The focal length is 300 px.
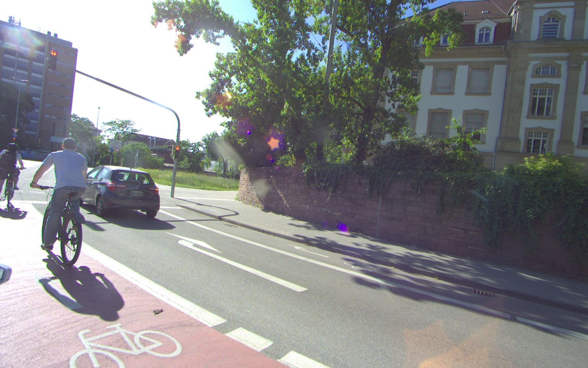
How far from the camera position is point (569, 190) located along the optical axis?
7.91 metres

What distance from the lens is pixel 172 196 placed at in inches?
752

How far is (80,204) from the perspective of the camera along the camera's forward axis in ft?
16.0

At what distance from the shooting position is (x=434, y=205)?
993 centimetres

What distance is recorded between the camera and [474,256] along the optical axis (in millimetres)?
9193

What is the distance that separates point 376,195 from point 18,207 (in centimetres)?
1136

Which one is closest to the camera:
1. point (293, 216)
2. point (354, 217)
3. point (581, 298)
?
point (581, 298)

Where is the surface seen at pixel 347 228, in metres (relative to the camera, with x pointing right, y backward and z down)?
(2.08, -12.17, 1.42)

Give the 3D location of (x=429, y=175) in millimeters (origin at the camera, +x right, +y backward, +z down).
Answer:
(4441, -10024, -527)

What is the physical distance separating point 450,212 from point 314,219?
5.68 m

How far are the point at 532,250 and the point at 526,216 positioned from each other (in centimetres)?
87

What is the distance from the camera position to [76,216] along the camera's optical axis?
4333 mm

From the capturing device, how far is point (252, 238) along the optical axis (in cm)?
909

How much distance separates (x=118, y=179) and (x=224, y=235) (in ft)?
12.0

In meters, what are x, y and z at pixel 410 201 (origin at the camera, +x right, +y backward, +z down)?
(4.00, -10.48, 0.30)

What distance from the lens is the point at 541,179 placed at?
8336 millimetres

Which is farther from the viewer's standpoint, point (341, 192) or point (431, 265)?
point (341, 192)

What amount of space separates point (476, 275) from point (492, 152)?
24.7 m

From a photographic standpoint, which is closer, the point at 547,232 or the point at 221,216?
the point at 547,232

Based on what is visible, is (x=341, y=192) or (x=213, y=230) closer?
(x=213, y=230)

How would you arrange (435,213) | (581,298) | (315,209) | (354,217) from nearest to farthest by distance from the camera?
1. (581,298)
2. (435,213)
3. (354,217)
4. (315,209)

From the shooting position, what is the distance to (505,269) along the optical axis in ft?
27.1

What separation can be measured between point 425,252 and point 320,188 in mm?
5322
